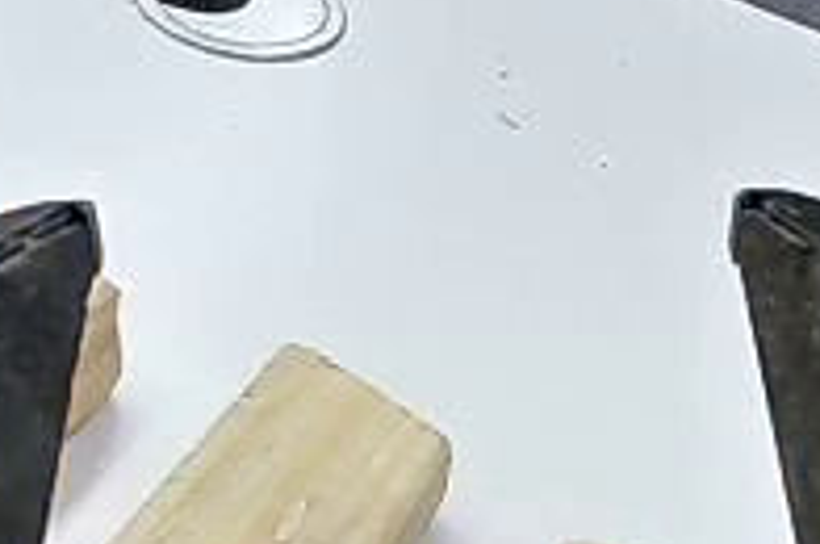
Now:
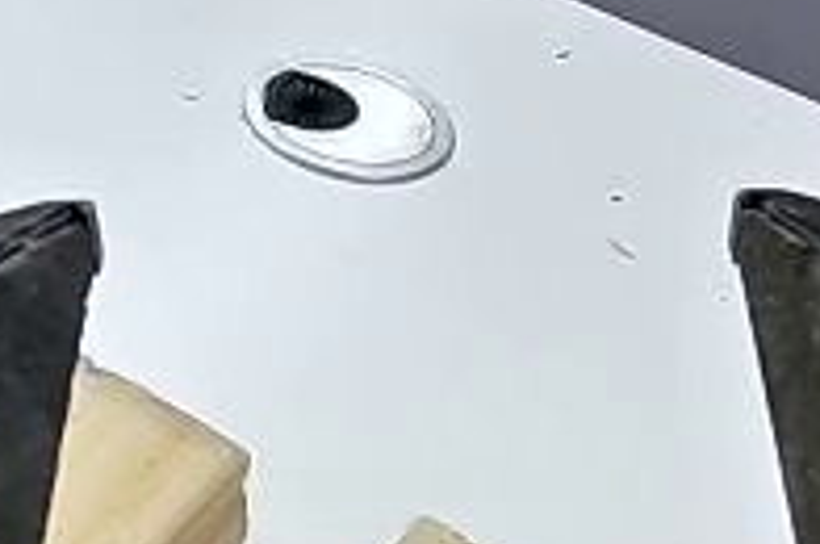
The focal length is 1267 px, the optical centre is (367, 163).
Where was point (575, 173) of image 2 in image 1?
[465, 50]
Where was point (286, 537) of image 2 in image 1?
[161, 372]
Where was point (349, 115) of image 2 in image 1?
out of view
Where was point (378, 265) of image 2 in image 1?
[267, 134]
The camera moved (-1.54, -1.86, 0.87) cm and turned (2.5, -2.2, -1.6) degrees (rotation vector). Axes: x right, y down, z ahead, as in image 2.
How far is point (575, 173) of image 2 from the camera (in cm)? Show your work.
Match in image 1: (465, 50)
Lens distortion: small
Without the rotation = (465, 50) rotated by (-2.5, 2.2, 1.6) degrees = (516, 109)
Shift in y = 109 − 173 = -64 px
Pixels from centre = 109 − 163 = -54 px
Depth = (focal length × move down − pixels from centre × move ahead) ÷ shift = (1267 × (-1.86) − (-54) × 0.87) ÷ (-64) = (-2356.62 − (-46.98)) ÷ (-64) = -2309.64 ÷ (-64) = 36.1 cm
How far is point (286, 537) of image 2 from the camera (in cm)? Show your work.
Match in image 1: (161, 372)
Lens distortion: small
Without the rotation = (161, 372) rotated by (-2.5, 2.2, 1.6) degrees = (203, 423)
Shift in y = 423 − 537 = -114 px
Pixels from centre = 423 − 163 = 260 px
Depth = (focal length × move down − pixels from centre × move ahead) ÷ shift = (1267 × (-1.86) − 260 × 0.87) ÷ (-114) = (-2356.62 − 226.2) ÷ (-114) = -2582.82 ÷ (-114) = 22.7 cm
